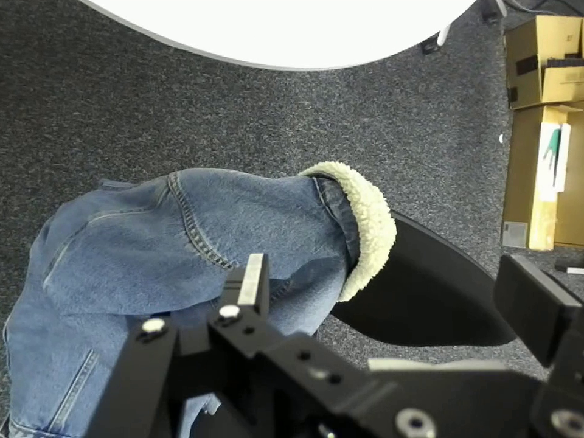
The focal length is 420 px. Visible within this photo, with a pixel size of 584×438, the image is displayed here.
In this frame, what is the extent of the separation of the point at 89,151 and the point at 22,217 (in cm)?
25.8

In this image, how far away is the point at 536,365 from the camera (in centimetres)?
201.0

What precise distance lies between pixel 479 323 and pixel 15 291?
3.963 feet

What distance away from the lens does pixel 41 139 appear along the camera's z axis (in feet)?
3.882

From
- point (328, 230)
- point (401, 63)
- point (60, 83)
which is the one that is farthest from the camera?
point (401, 63)

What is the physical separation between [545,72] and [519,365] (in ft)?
4.371

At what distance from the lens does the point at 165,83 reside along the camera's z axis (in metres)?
1.297

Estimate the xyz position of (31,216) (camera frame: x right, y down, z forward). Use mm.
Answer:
(-732, -8, 1185)

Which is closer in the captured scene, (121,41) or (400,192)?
(121,41)

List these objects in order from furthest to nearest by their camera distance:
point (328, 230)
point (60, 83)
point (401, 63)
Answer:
1. point (401, 63)
2. point (60, 83)
3. point (328, 230)

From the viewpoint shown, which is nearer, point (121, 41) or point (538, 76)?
point (121, 41)

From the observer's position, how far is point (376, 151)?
62.91 inches

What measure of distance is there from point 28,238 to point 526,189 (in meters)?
1.853

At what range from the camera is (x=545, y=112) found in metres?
1.723

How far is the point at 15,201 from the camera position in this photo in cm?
116.9

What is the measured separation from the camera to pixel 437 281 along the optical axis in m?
0.485

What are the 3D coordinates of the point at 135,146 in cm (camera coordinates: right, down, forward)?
(-47.5, -22.2, 127.6)

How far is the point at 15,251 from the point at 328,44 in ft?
3.399

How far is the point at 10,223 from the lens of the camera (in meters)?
1.167

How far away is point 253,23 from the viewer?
2.119 ft

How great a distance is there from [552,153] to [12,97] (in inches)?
77.26

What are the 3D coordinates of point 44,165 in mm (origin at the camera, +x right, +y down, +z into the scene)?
(-701, -151, 1190)

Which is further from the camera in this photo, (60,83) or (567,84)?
(567,84)
